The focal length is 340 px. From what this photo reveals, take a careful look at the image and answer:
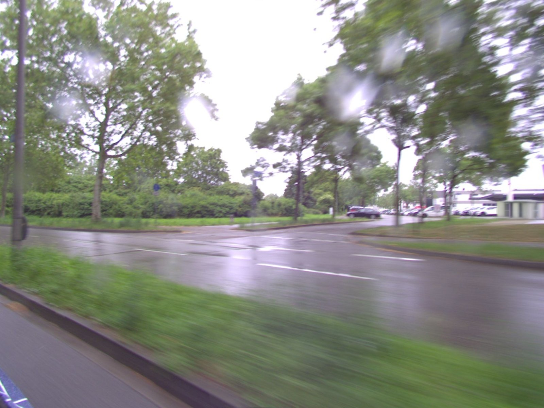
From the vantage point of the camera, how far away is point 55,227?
23.1 meters

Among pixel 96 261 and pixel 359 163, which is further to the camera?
pixel 359 163

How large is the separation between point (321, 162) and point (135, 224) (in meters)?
17.1

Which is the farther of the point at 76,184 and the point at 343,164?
the point at 76,184

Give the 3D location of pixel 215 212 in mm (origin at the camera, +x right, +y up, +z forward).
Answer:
(-6678, -938, 39525)

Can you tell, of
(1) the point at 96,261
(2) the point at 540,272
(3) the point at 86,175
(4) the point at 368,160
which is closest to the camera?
(2) the point at 540,272

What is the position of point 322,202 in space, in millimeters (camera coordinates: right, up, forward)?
(8967, 285, 60233)

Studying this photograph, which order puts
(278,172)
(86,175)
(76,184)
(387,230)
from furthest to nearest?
(86,175)
(76,184)
(278,172)
(387,230)

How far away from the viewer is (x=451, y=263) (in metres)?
8.48

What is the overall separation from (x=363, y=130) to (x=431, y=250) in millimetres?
12637

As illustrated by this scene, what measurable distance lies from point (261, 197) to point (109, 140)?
31484mm

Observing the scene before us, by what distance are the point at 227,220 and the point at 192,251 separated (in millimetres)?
24288

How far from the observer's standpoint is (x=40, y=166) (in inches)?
1231

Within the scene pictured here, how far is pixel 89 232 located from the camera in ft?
67.7

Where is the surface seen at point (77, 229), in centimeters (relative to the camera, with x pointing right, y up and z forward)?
(-1231, -156, 2110)

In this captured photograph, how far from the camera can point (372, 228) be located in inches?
795

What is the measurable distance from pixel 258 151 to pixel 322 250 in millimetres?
18453

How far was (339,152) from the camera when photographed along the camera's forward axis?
1156 inches

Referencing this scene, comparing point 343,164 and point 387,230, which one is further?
point 343,164

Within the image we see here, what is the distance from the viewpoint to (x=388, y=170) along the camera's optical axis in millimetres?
52100

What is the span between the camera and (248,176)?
97.4ft

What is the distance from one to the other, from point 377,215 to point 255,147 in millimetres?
25427

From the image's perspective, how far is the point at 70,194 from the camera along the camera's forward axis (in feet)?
158
